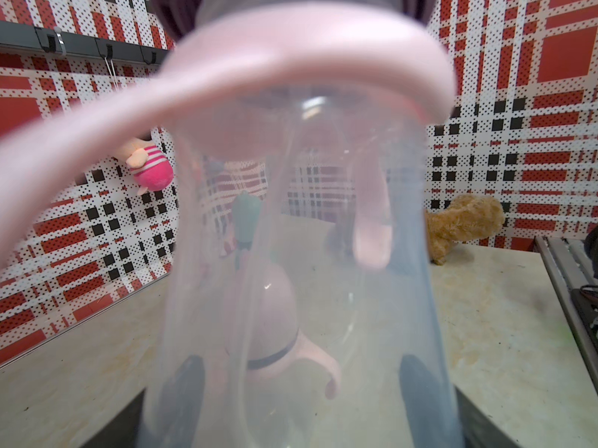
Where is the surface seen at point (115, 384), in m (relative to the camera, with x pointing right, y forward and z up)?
(-0.246, 0.340, -0.202)

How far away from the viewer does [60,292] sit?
0.500 meters

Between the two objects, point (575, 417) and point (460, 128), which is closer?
point (575, 417)

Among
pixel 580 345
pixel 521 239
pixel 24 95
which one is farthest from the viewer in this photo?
pixel 521 239

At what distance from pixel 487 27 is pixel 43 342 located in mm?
1023

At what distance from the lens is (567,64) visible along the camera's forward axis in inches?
17.84

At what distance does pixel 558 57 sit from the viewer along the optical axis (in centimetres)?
45.7

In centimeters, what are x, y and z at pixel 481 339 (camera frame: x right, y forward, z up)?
(24.1, 33.3, -14.2)

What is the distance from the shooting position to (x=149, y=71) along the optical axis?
0.571m

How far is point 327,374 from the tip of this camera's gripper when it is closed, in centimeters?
4.3

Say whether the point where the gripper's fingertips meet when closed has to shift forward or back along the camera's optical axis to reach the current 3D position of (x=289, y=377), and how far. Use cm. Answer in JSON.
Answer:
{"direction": "back", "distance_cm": 1.8}

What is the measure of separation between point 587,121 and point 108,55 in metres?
0.904

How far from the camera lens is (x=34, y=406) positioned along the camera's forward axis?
326mm

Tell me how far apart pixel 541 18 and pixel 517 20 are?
1.34 inches

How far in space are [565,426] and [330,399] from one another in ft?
0.908

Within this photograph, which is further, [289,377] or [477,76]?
[477,76]

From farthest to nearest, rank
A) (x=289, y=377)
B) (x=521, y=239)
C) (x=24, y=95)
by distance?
(x=521, y=239) → (x=24, y=95) → (x=289, y=377)

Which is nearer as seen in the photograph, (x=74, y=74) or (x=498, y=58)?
(x=74, y=74)

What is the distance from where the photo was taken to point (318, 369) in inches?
5.10

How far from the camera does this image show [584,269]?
0.431m

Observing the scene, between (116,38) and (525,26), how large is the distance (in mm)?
797

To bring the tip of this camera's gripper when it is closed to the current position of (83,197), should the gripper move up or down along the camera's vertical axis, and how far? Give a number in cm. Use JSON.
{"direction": "up", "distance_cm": 10.1}

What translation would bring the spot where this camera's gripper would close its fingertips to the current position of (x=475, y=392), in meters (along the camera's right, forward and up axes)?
(0.190, 0.176, -0.120)

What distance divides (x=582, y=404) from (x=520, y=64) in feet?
1.767

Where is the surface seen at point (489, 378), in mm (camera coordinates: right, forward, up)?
(214, 284, -162)

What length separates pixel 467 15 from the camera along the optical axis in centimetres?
50.4

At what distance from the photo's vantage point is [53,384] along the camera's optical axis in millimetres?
355
